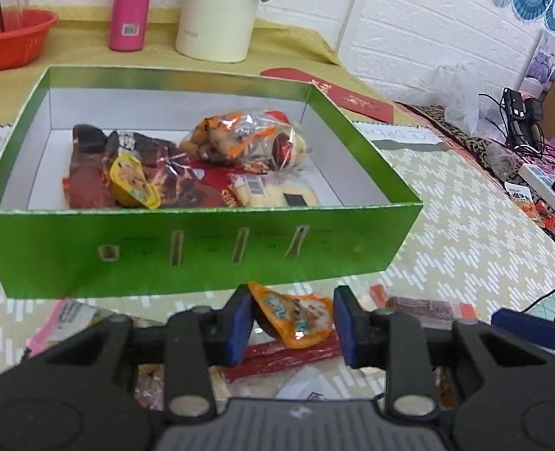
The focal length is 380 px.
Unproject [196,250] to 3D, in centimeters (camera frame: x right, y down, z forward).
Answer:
(-4.5, 1.4, 21.1)

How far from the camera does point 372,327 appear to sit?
10.2 cm

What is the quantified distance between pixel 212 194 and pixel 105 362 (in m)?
0.201

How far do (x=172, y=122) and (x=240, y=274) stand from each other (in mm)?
204

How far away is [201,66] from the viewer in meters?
0.568

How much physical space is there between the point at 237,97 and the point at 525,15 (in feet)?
3.845

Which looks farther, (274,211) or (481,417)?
(274,211)

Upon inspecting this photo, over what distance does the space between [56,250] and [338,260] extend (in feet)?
0.590

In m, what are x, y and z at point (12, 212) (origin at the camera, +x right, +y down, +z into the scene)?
(-0.130, -0.004, 0.154)

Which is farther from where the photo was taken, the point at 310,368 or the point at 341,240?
the point at 341,240

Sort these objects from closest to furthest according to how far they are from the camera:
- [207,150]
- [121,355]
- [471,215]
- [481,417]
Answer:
[481,417]
[121,355]
[207,150]
[471,215]

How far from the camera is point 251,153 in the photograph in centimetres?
31.6

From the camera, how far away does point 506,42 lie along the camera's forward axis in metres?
0.986

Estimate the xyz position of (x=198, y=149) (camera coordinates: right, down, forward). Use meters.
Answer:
(-0.070, -0.066, 0.327)

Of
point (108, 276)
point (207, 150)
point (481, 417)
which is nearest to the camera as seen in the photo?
point (481, 417)

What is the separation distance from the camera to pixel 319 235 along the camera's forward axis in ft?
0.770

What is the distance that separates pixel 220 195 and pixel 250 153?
6.1cm

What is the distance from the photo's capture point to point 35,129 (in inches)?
10.38

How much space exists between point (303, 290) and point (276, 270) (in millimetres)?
29

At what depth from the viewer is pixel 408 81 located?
949mm

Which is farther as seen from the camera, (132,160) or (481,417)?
(132,160)

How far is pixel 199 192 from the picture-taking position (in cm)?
26.7

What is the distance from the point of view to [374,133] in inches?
20.00
